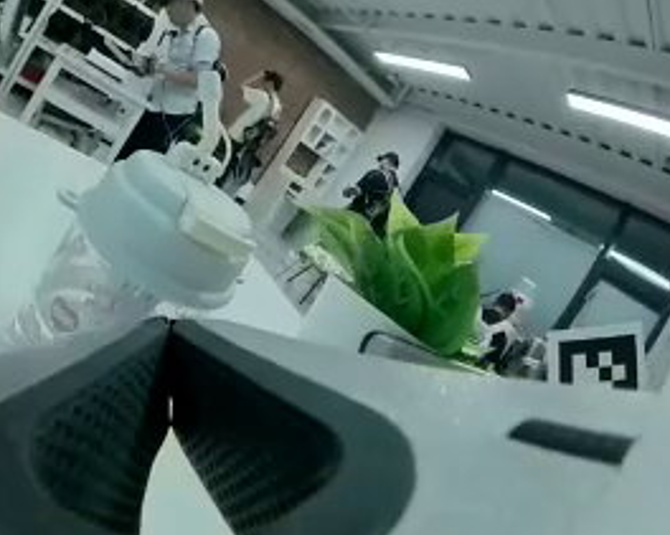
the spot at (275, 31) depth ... 4.02 metres
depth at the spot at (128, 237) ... 0.15 metres
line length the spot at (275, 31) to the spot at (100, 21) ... 2.21 metres
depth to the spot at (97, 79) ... 1.43 metres
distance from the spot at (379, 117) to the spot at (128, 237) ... 5.49 metres
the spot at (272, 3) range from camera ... 3.76 metres
